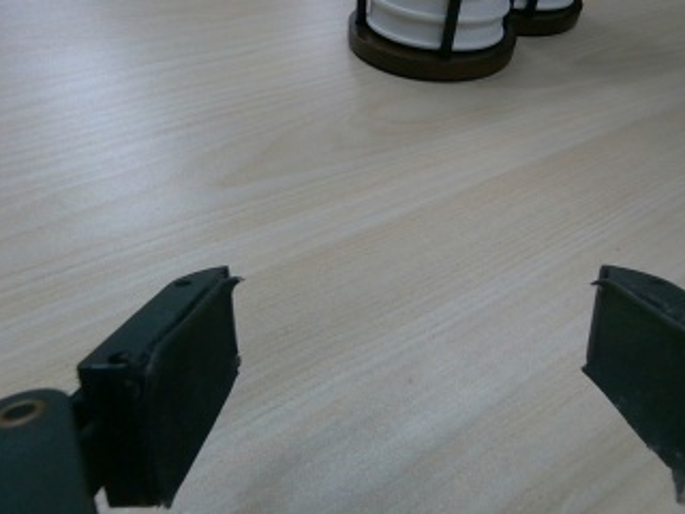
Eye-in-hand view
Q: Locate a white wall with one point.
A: Not in this picture
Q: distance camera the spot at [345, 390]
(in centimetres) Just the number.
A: 13.5
